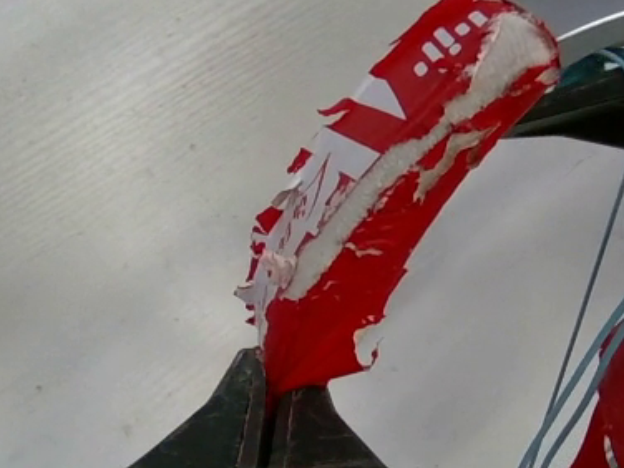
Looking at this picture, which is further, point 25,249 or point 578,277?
point 578,277

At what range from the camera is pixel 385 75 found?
0.341 feet

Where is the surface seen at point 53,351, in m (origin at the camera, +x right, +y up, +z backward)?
(-0.118, -0.054, -0.292)

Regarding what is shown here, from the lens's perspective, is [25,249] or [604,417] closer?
[604,417]

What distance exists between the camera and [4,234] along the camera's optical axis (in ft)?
0.938

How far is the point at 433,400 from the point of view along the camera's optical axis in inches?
14.37

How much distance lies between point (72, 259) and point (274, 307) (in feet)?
0.693

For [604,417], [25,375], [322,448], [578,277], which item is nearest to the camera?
[322,448]

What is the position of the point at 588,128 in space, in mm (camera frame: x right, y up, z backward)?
(86, 33, -208)

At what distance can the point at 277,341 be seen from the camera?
4.39 inches

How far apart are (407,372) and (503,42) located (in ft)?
0.934

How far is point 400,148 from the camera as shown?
0.322 ft

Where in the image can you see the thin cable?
(594, 282)

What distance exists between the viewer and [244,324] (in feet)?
1.066

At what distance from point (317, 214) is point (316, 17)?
0.842 ft

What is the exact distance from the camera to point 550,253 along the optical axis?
0.394m

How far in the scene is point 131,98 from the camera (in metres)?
0.306

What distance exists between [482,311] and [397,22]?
0.545ft
